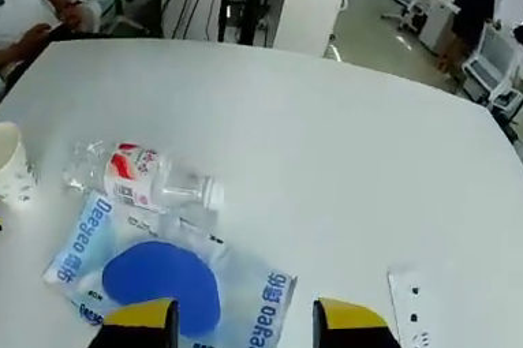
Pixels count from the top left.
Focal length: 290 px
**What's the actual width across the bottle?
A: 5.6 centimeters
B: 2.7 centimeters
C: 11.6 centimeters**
A

